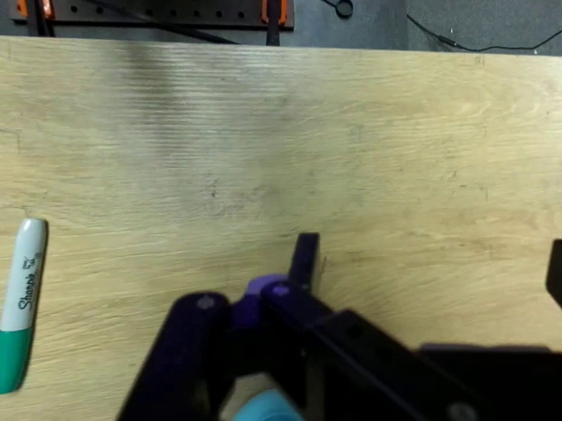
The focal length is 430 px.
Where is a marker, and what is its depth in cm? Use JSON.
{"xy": [20, 303], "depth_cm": 33.9}
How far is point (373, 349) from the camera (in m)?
0.087
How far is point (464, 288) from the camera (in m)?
0.443
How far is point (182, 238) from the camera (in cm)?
37.1
